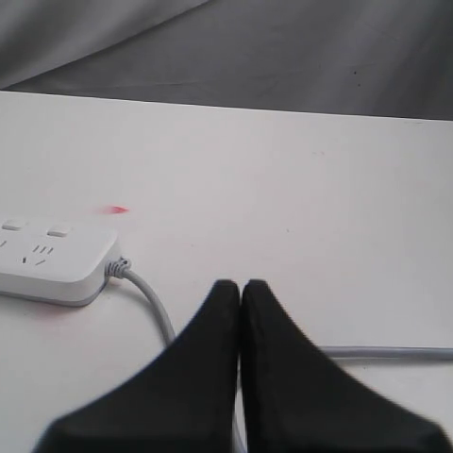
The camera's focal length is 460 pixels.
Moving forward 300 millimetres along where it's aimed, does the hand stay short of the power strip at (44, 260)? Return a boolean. false
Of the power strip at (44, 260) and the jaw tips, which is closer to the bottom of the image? the jaw tips
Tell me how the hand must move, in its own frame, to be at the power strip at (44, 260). left: 142 millimetres / down: 87 millimetres / forward: 217 millimetres
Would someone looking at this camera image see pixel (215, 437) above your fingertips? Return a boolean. false
